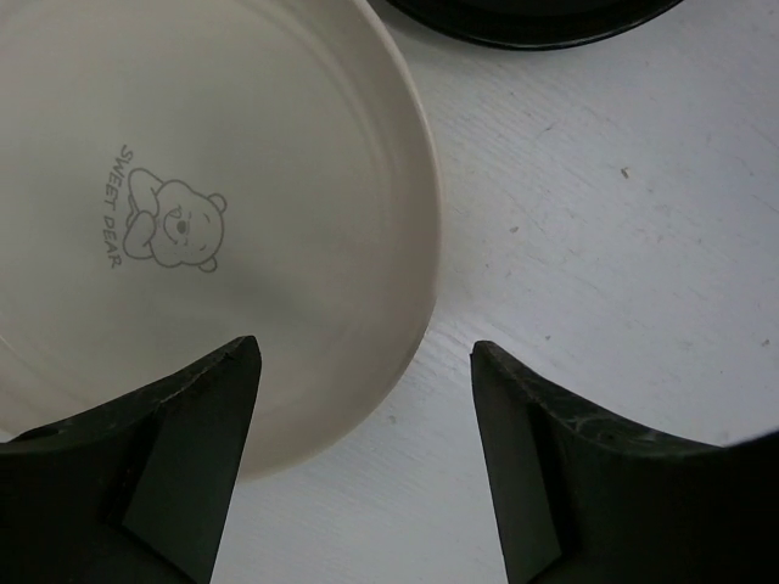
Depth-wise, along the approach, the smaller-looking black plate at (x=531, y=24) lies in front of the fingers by eight centimetres.
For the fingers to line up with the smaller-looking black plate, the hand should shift five centimetres to the right.
